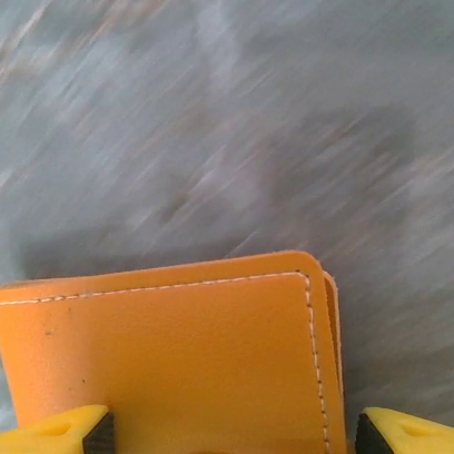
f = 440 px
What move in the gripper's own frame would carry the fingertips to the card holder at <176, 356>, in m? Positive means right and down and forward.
-0.012, -0.019, -0.001
